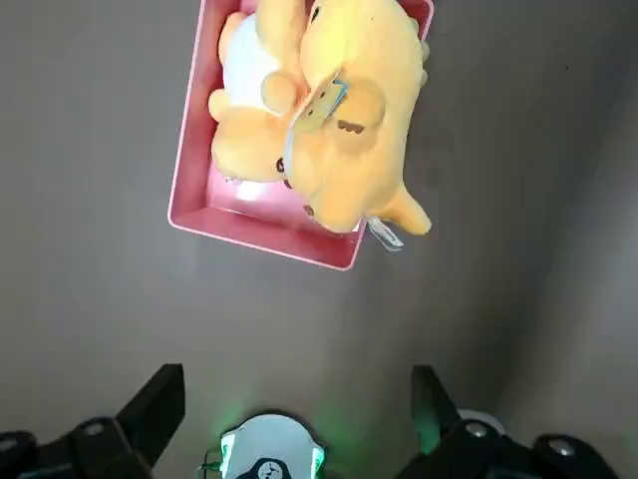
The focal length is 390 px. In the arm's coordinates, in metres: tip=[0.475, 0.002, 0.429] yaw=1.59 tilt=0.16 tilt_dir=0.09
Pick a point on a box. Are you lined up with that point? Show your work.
Box: pixel (262, 236)
Spot straight below the gripper: (316, 197)
Gap right in the image ~ -0.073 m
Gap up in the image ~ -0.043 m
Image right, in the arm's axes = (cos(yaw), sin(yaw)) = (cos(1.59), sin(1.59)) = (-0.019, 1.000)
Image up, in the arm's axes = (-sin(yaw), cos(yaw)) = (-1.000, -0.019)
Move = gap right * image right + gap up * image up = -0.073 * (-0.019, 1.000) + (-0.043) * (-1.000, -0.019) = (0.044, -0.072) m
Goal = tip + move = (0.475, 0.002) + (0.044, -0.072) = (0.519, -0.070) m
Length of the move = sqrt(0.044**2 + (-0.072)**2) = 0.084 m
Lined up (within 0.02 m)? 0.084 >= 0.02, so no
